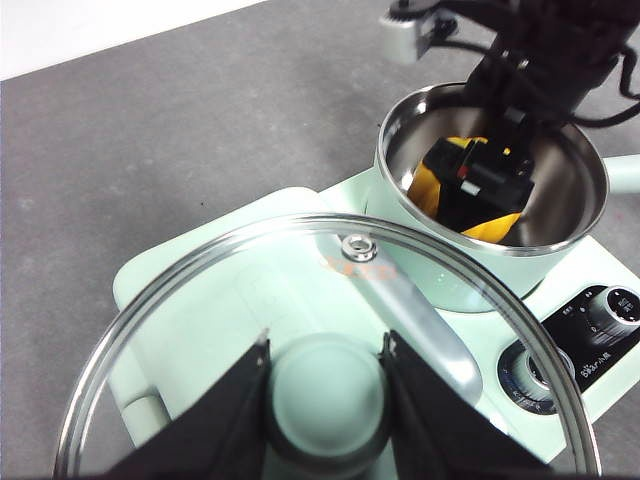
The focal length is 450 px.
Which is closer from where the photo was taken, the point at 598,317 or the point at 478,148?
the point at 478,148

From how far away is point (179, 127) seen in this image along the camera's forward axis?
508 mm

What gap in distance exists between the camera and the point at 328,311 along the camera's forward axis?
29.5cm

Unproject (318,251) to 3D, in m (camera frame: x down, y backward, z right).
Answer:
(0.008, -0.323, -0.006)

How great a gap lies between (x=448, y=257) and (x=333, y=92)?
0.426m

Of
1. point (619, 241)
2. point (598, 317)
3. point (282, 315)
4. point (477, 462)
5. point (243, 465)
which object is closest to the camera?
point (477, 462)

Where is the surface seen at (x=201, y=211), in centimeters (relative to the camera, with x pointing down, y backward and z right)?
(-2.8, -44.5, -12.3)

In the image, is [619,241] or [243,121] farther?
[243,121]

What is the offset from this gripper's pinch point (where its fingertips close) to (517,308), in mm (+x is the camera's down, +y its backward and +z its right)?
(-4, -47, 70)

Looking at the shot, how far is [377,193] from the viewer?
0.327 metres

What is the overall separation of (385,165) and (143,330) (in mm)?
188

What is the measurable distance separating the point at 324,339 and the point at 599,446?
340 millimetres

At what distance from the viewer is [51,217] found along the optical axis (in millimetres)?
431

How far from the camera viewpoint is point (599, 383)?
31.1 cm

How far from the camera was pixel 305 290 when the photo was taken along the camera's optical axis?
0.997ft

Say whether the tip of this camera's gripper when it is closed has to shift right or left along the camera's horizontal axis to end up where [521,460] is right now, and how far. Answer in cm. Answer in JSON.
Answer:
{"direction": "right", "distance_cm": 2.8}

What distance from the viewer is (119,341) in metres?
0.149

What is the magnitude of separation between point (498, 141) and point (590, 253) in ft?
0.489

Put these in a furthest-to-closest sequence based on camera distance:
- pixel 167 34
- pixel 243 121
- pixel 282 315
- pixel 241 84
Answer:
pixel 167 34, pixel 241 84, pixel 243 121, pixel 282 315

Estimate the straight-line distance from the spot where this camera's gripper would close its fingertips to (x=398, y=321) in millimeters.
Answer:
147

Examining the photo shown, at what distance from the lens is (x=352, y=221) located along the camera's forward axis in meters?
0.186

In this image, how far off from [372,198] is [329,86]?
10.85 inches

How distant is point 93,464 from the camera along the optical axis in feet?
1.050

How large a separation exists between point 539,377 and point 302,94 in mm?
406

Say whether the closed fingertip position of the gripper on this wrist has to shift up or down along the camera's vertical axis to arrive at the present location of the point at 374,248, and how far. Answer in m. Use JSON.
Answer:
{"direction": "up", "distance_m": 0.025}

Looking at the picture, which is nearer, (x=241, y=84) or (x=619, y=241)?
(x=619, y=241)

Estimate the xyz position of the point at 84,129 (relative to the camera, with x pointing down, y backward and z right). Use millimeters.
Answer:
(-121, -497, -264)
